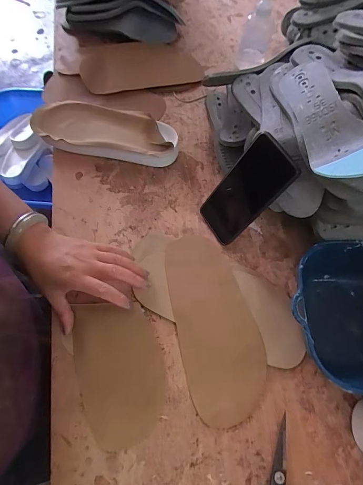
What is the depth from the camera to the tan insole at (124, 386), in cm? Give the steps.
Opposite edges: (99, 302), (124, 450)
Real span parallel to the image plane ≈ 19.7 cm
Apparent span = √((124 - 99)² + (450 - 302)²) = 150 px
Focal length ≈ 300 px
Depth = focal length × real span / apparent span = 300 × 19.7 / 150 = 39.4 cm
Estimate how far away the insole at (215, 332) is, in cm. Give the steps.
Opposite edges: (196, 236), (237, 425)
Real span parallel to the image plane ≈ 27.7 cm
Apparent span = √((237 - 196)² + (425 - 236)²) = 193 px
Depth = focal length × real span / apparent span = 300 × 27.7 / 193 = 43.1 cm
